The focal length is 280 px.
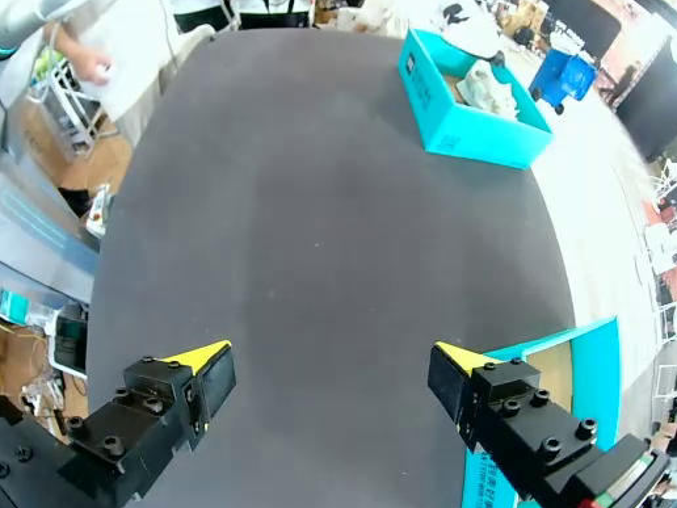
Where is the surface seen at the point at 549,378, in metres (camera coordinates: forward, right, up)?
(0.385, 0.415, -0.248)

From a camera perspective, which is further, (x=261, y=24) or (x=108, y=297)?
(x=261, y=24)

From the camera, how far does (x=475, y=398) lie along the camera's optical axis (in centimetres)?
7.2

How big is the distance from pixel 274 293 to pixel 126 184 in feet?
1.301

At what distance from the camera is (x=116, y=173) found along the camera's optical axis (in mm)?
1254

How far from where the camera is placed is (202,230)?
42.0 centimetres

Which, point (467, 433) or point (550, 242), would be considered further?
point (550, 242)

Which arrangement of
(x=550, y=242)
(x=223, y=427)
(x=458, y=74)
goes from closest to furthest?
(x=223, y=427), (x=550, y=242), (x=458, y=74)

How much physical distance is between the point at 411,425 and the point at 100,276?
1.912 ft

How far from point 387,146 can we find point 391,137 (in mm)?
31

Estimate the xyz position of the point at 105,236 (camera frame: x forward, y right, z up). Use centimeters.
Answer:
(38.9, -44.5, 2.9)

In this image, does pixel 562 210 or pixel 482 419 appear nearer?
pixel 482 419

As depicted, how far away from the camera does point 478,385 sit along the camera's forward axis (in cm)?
7.2

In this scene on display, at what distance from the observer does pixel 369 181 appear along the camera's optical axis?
0.490m

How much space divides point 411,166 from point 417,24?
90.1cm

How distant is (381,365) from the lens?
379 mm

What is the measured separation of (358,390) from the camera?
0.362 metres

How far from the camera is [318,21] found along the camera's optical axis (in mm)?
1905

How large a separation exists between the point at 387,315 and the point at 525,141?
485 mm

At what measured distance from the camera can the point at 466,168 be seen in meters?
0.538

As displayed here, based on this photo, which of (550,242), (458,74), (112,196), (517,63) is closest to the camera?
(550,242)

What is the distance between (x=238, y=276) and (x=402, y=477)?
0.408m

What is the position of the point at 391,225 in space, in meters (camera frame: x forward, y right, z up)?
(0.463, 0.090, 0.049)
